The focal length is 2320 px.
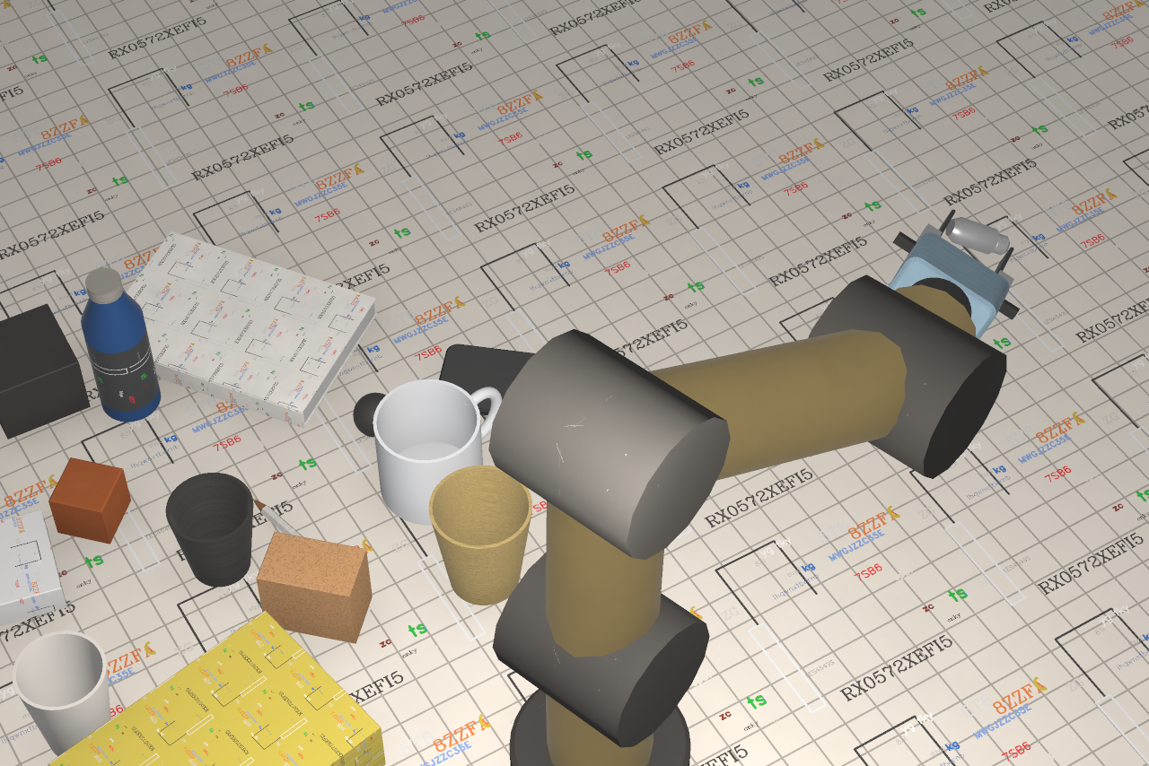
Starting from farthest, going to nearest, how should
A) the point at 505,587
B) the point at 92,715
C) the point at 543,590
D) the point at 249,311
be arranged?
the point at 249,311 > the point at 505,587 > the point at 92,715 > the point at 543,590

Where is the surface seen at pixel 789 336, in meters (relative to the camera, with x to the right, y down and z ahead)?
(0.198, -0.043, 2.134)

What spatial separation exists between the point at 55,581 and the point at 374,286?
432 millimetres

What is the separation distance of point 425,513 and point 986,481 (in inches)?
19.28

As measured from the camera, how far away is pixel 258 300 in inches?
84.08

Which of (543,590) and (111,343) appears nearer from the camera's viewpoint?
(543,590)

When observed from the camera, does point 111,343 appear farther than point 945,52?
No

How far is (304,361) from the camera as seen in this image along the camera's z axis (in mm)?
2089

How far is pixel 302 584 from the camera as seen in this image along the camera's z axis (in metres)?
1.875

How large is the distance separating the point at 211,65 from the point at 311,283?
0.346 meters

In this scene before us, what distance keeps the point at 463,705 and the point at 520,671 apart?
0.188m

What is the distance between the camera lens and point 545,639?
1673 millimetres

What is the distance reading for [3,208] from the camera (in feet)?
7.353

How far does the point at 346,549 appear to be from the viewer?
189.7 cm

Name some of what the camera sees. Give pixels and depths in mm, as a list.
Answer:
- bottle (118,349): 1997 mm

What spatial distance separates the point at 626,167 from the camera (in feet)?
7.462

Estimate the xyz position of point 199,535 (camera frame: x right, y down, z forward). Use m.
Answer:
(-0.319, 0.129, 1.972)

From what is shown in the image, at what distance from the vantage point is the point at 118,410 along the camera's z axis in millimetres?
2060
